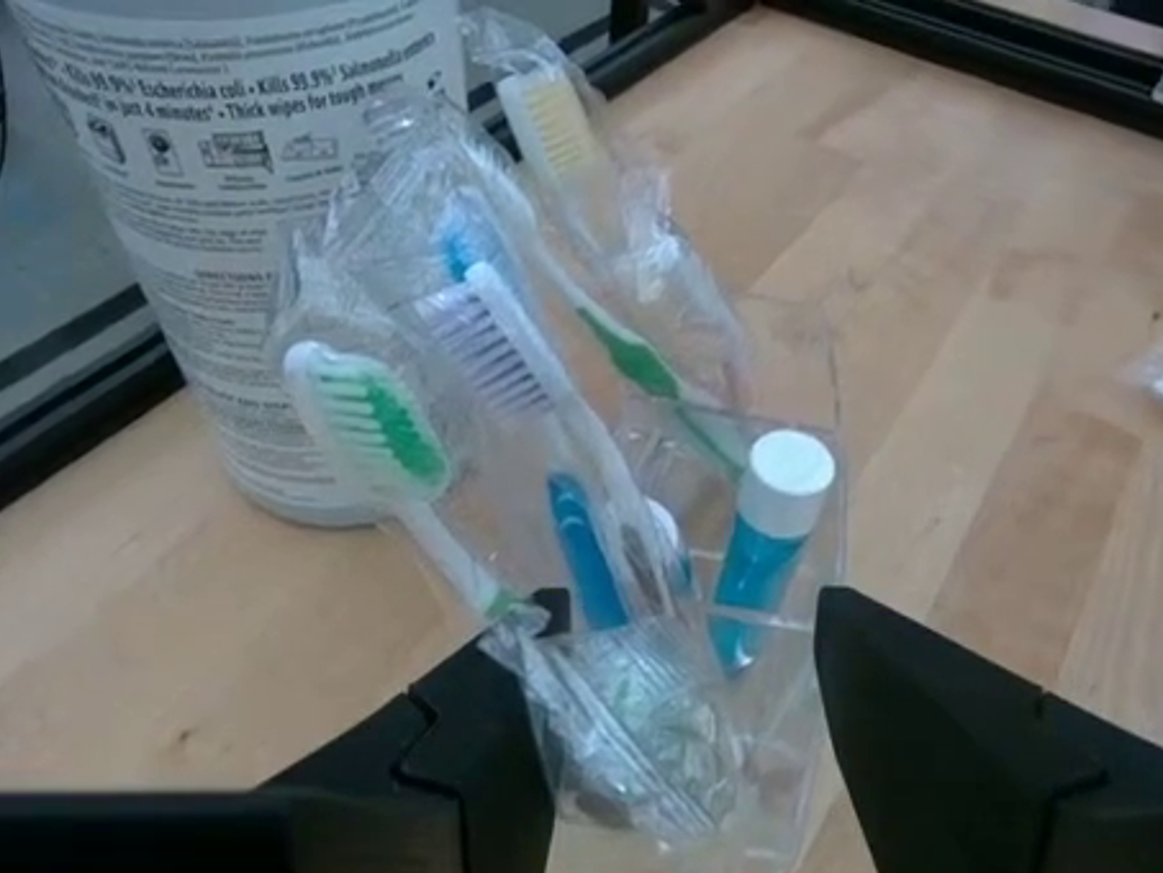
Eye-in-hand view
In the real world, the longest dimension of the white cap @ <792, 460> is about 3 cm.
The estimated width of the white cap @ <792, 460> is 2 cm.
